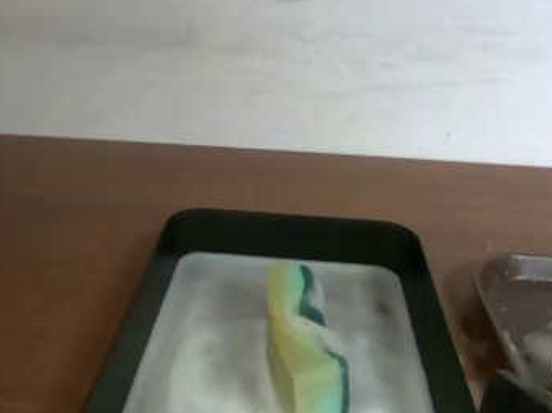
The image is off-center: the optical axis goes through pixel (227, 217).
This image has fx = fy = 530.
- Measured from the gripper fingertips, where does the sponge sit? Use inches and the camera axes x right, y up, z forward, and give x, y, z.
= [1.7, -1.6, 6.4]
